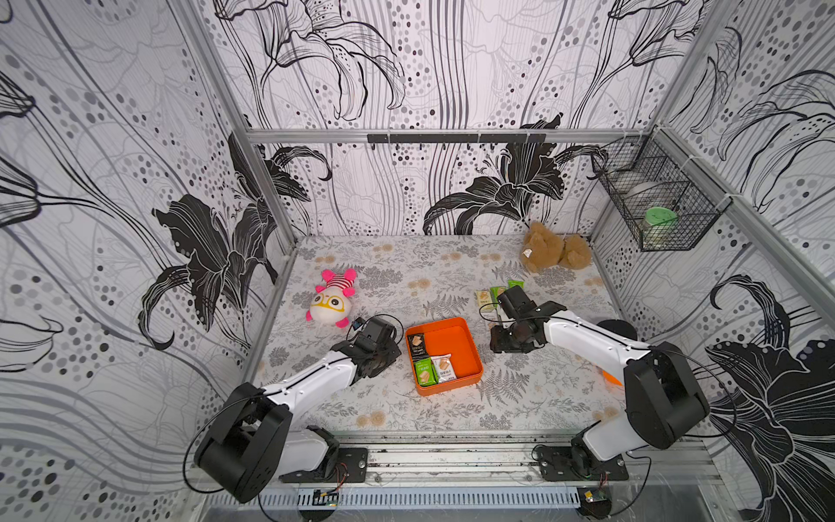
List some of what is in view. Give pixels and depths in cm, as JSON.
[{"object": "orange storage box", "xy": [446, 355], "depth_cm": 90.3}, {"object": "white cable duct", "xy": [275, 498], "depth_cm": 71.8}, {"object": "green cookie packet", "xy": [427, 375], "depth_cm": 86.1}, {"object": "brown teddy bear", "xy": [542, 249], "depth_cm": 107.0}, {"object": "black wire basket", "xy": [664, 195], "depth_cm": 80.5}, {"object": "pink white plush toy", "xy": [331, 303], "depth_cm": 96.0}]
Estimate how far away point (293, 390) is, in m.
0.49
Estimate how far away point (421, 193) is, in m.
1.13
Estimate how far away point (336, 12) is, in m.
0.72
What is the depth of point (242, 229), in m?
0.95
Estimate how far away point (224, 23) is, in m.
0.74
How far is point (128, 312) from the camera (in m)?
0.59
